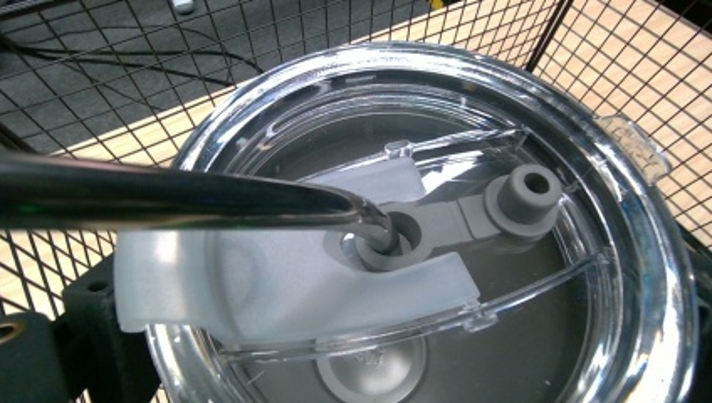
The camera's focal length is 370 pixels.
The point at 596,36 is less than 21 inches from camera, true?
Options: Yes | No
Yes
What depth does the camera see the point at 162,125 at?
Options: 12 inches | 3 inches | 21 inches | 6 inches
12 inches
Guess how far the point at 618,15 is from the lens.
Options: 15 inches | 28 inches
15 inches
